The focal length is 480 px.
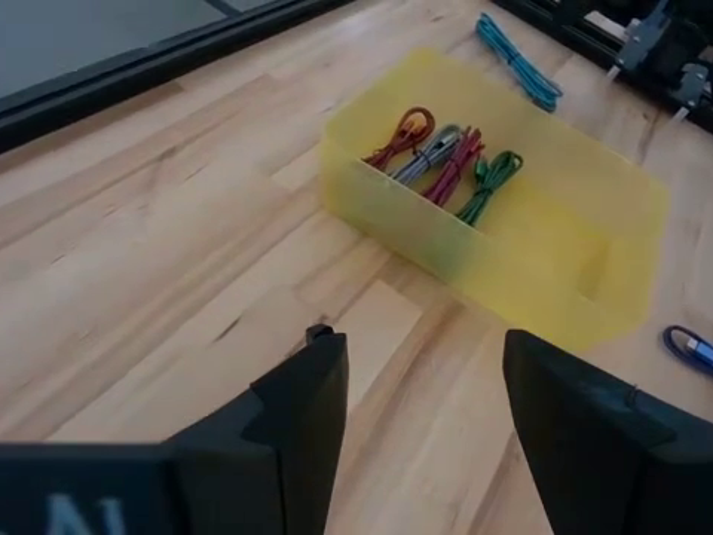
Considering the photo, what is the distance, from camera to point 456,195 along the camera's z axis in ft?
1.415

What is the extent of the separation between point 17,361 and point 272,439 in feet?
0.907

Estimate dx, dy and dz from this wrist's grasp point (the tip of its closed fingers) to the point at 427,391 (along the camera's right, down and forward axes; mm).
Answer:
(29, 62, 207)

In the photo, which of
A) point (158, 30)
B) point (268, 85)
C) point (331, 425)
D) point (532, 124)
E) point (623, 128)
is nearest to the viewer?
point (331, 425)

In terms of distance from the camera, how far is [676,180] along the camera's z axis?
0.542 metres

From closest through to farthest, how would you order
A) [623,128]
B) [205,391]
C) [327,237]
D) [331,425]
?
[331,425]
[205,391]
[327,237]
[623,128]

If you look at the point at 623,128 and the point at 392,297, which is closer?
the point at 392,297

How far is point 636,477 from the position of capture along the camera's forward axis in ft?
0.190

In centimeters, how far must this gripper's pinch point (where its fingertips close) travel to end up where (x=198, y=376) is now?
21.7

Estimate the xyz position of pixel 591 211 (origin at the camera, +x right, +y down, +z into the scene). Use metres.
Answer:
(0.225, -0.053, 0.444)

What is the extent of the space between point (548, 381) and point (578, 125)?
22.24 inches

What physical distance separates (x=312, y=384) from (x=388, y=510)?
0.226m

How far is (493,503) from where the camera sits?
0.282 meters

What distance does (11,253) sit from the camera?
30.8 centimetres

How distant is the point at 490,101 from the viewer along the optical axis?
1.425ft

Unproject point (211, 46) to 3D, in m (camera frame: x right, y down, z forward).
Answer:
(-0.134, -0.205, 0.458)

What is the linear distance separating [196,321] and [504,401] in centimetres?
21.0

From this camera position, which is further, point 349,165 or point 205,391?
point 349,165

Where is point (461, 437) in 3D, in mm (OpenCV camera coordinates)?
(67, 109, 302)

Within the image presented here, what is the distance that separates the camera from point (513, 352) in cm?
9.7

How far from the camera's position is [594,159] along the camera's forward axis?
1.354 feet

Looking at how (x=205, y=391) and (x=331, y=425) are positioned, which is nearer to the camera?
(x=331, y=425)

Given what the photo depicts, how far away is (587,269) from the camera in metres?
0.416

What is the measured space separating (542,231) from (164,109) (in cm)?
34.6

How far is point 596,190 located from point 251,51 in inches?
14.24

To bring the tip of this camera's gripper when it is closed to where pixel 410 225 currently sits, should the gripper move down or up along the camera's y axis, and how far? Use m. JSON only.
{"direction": "up", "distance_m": 0.050}

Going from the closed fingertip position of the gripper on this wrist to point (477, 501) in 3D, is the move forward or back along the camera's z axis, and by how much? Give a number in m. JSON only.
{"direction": "forward", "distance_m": 0.173}
